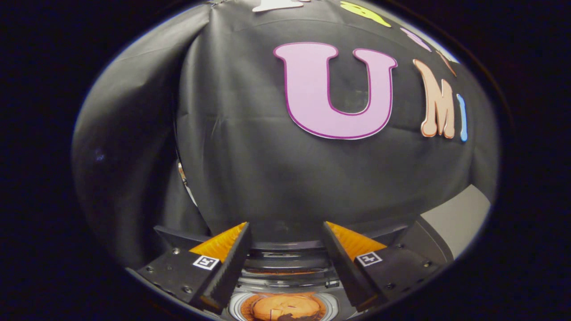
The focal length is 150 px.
Quick one: depth of the spot at pixel (x=264, y=191)?
Options: 15.0 inches | 7.2 inches | 31.3 inches
Answer: 15.0 inches
Can you tell how far the spot at pixel (x=378, y=97) is from the camera?
Options: 10.5 inches | 6.9 inches
Answer: 10.5 inches
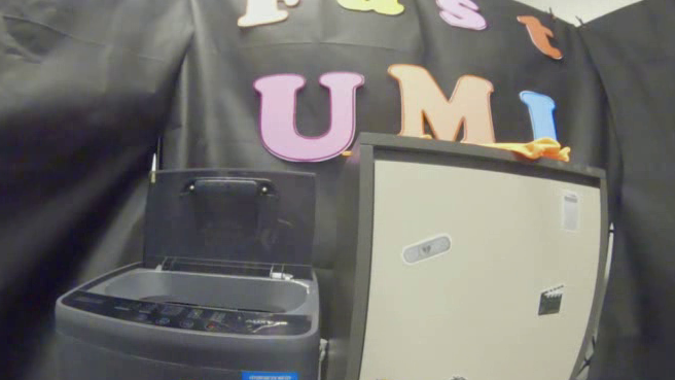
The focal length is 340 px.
Quick one: depth of the spot at pixel (x=568, y=329)?
Options: 3.5 inches | 5.6 inches | 8.8 inches | 13.9 inches
Answer: 13.9 inches
Can you tell how far the spot at pixel (x=276, y=141) is from the camera?
Options: 35.6 inches | 54.7 inches | 23.1 inches | 84.2 inches
Answer: 35.6 inches
